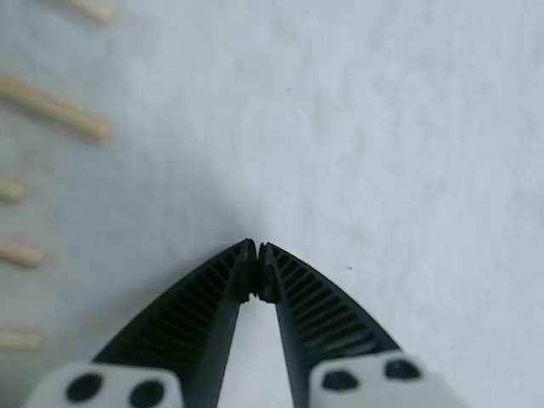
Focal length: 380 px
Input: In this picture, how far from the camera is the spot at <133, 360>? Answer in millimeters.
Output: Maybe 85 mm.
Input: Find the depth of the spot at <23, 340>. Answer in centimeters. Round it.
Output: Approximately 13 cm.
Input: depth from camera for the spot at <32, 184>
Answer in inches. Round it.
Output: Maybe 5 in.
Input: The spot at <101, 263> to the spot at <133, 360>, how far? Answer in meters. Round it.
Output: They're about 0.06 m apart.
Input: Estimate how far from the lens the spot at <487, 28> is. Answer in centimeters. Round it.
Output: Roughly 17 cm.
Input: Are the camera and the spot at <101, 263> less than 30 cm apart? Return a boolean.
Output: True
